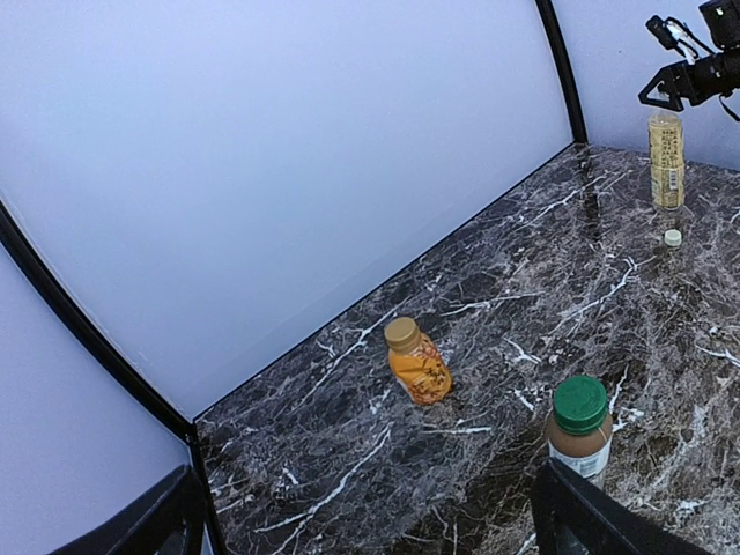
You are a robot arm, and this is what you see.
If the cap at <579, 399> and the small bottle at <417, 364> exchange spots in this image, where does the small bottle at <417, 364> sit relative to the cap at <579, 399>, left or right? right
After mirroring the image top-to-bottom, on which side of the gripper, left or right, would the cap at <579, 399> sit? right
Would a student be correct in claiming the camera is closer to the cap at <579, 399> than to the small bottle at <417, 364>? yes
If both were identical tools, which would look larger to this wrist camera, the cap at <579, 399> or the small bottle at <417, 364>? the cap
